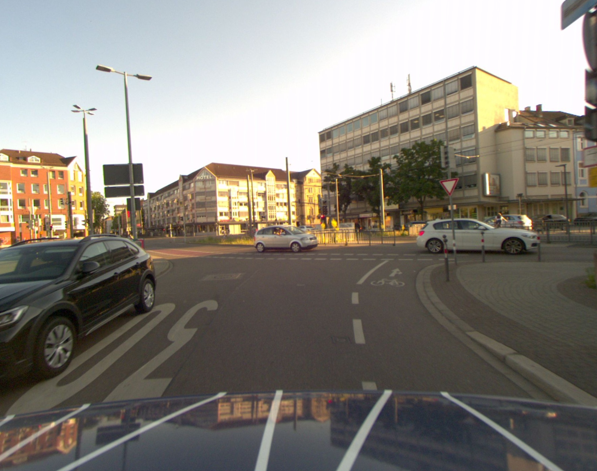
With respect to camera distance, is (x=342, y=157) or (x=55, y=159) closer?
(x=342, y=157)

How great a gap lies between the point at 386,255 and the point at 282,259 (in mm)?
4711

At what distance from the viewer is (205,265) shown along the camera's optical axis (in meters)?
14.6

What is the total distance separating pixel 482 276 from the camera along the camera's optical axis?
8.54 meters

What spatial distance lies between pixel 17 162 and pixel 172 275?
242ft

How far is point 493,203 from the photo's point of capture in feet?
131

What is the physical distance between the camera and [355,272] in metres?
10.3

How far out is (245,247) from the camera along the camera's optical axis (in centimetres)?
2403

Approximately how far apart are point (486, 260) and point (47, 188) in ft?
280

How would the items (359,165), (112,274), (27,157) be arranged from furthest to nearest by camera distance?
(27,157), (359,165), (112,274)

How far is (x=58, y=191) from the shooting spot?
218ft

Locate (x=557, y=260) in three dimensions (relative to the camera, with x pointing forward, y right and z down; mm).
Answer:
(11253, 8580, 836)

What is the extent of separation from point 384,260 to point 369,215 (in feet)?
132

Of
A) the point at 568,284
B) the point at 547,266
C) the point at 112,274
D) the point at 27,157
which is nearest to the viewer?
the point at 112,274

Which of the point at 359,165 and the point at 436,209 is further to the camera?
the point at 359,165

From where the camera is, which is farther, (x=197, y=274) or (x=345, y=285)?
(x=197, y=274)

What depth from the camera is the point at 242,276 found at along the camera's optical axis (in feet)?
34.2

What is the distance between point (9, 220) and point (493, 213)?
284ft

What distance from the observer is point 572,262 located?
10.8 m

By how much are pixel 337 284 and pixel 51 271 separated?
6115 mm

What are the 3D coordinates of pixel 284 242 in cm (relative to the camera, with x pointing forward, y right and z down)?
(1756, -82, 37)

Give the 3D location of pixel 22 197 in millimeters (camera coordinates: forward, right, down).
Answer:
(62274, -56558, -7705)

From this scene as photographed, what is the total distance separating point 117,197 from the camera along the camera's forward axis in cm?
1416
